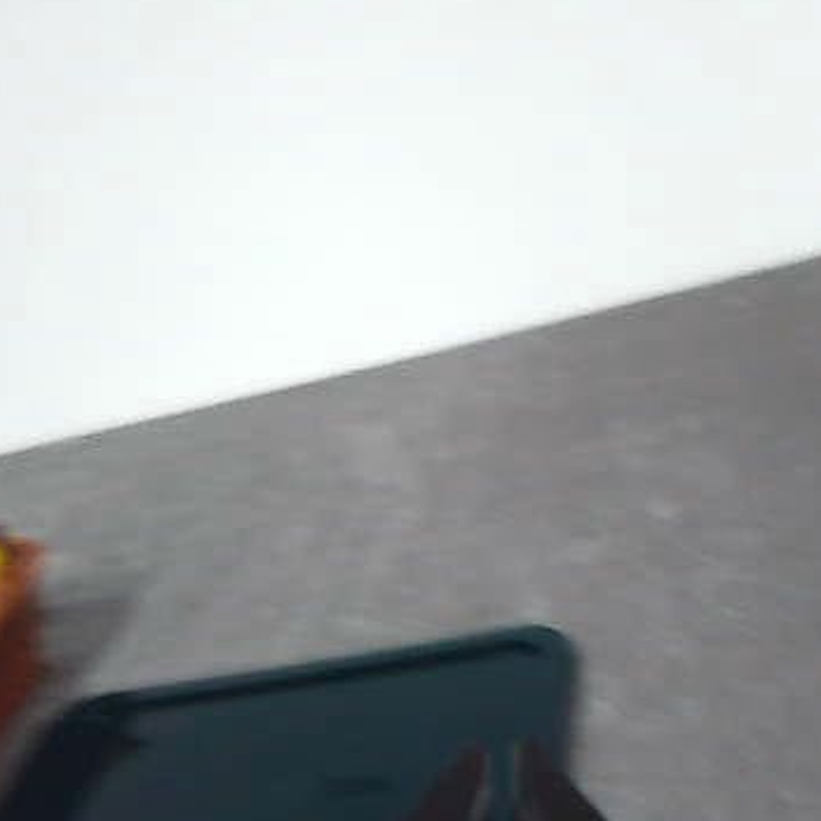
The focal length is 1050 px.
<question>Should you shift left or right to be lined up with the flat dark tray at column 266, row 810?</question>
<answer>left</answer>
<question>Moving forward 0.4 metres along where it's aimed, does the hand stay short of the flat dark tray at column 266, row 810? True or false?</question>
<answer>false</answer>
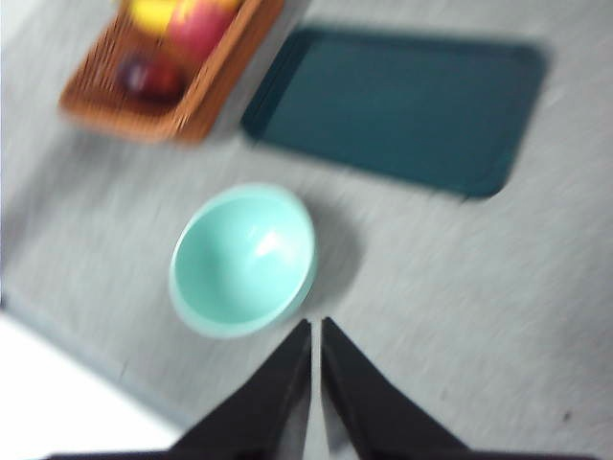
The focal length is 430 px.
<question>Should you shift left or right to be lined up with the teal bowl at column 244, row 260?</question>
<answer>left</answer>
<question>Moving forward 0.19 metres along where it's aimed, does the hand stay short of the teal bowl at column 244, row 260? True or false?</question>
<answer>true</answer>
